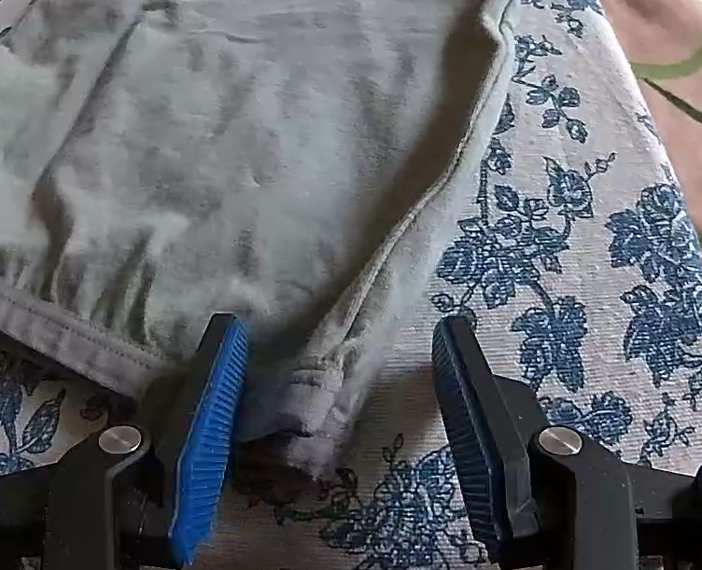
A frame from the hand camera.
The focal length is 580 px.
Tell me if pixel (254, 283) is beyond 0.08 metres from the camera.
Answer: yep
please estimate depth for pixel (560, 263)
Round it.
Answer: 0.13 metres
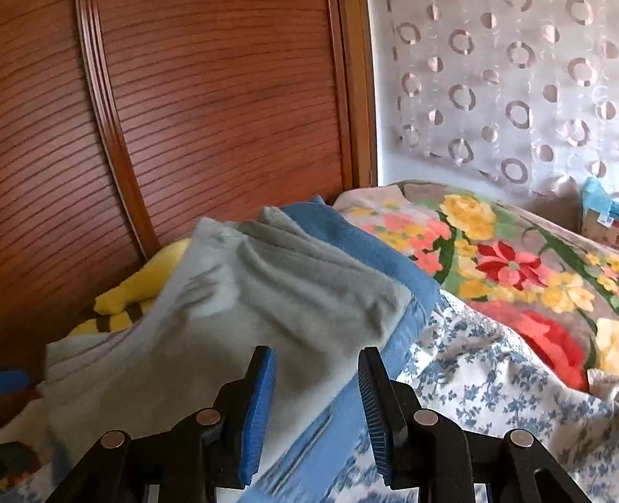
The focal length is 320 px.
Tell me if pixel (531, 149) is beyond 2 metres from the camera.
Answer: nope
please estimate depth for pixel (540, 184)
Round it.
Answer: 1.36 metres
